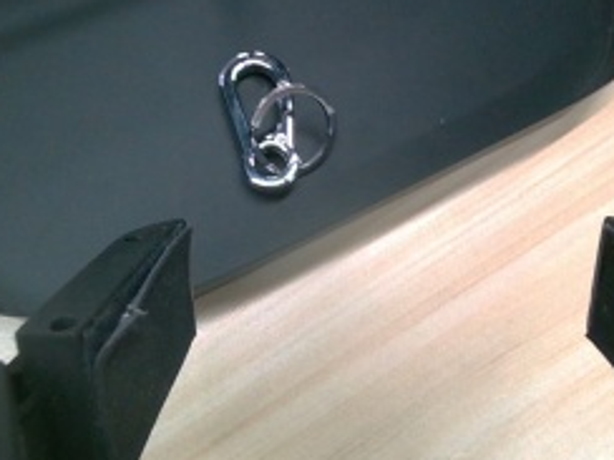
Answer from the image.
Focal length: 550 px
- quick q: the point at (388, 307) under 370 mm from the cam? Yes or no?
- yes
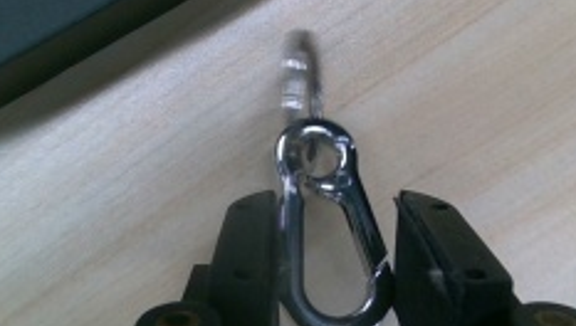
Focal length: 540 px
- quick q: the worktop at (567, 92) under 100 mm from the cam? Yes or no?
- no
